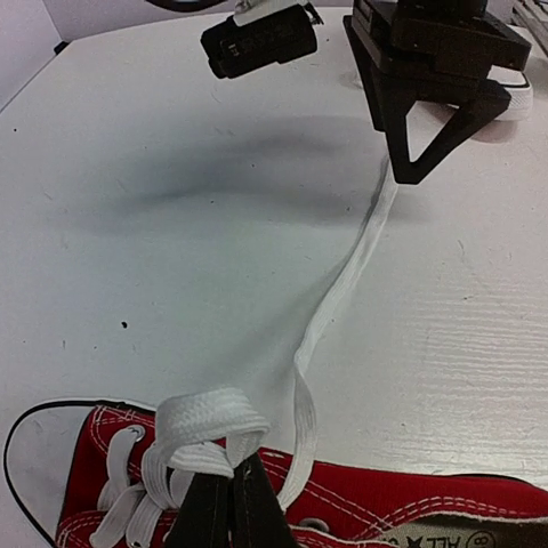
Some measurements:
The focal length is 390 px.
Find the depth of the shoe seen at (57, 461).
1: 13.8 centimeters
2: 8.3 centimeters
1
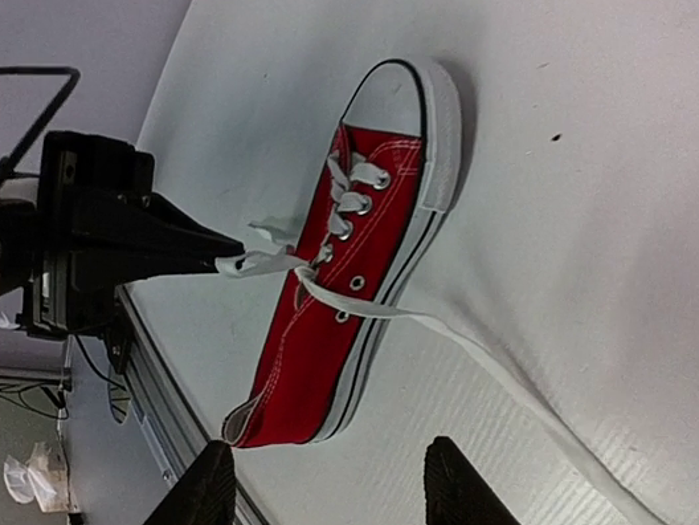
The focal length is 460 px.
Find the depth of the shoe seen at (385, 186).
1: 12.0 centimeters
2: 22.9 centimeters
2
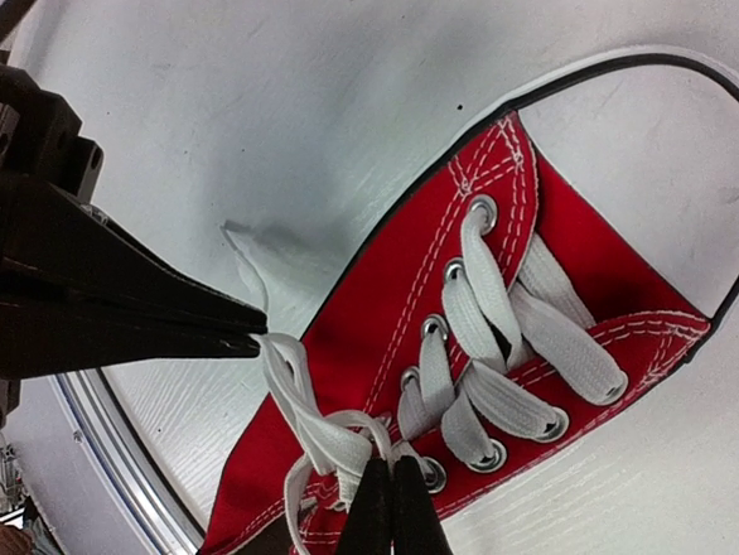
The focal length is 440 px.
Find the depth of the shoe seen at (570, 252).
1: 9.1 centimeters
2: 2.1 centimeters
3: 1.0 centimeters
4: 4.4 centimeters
1
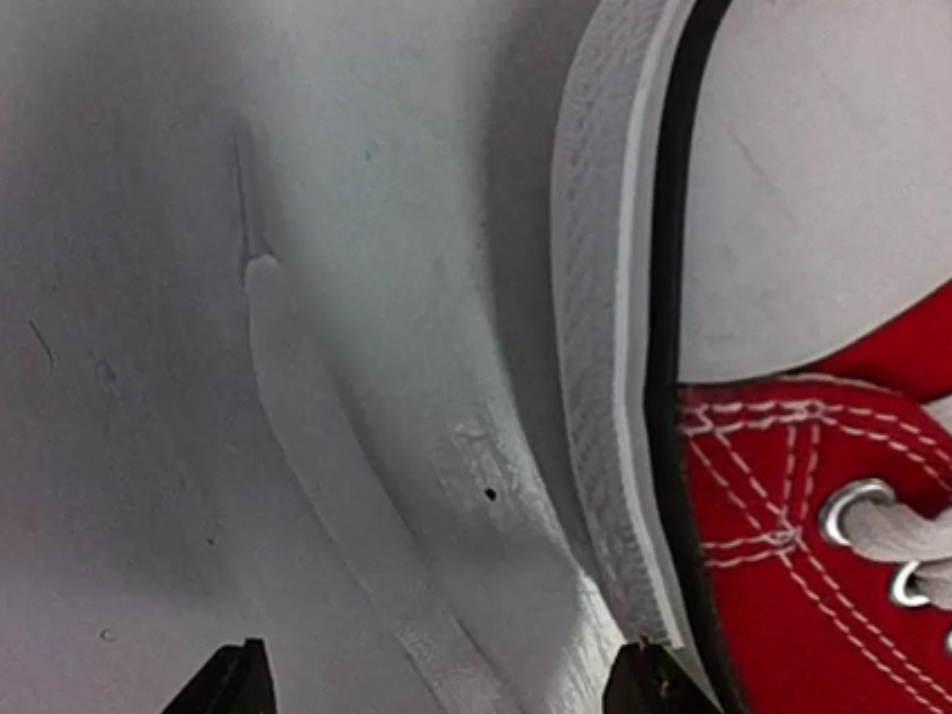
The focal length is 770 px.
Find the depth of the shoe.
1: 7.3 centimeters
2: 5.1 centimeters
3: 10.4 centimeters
1
